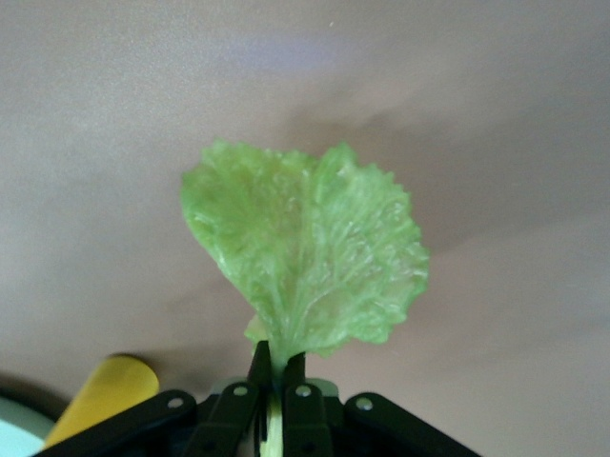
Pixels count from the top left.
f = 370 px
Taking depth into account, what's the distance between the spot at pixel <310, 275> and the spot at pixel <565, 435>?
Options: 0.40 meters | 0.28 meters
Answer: 0.28 meters
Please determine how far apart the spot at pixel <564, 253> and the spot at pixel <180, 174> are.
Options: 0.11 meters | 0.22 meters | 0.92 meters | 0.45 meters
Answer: 0.22 meters
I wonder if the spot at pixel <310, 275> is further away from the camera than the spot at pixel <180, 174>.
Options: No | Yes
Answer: No
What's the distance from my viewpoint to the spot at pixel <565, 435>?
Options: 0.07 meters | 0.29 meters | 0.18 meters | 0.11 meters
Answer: 0.29 meters
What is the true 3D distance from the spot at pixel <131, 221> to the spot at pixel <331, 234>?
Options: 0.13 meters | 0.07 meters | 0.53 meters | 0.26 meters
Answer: 0.13 meters
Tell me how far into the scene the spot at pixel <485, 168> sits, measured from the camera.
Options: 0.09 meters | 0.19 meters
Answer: 0.19 meters
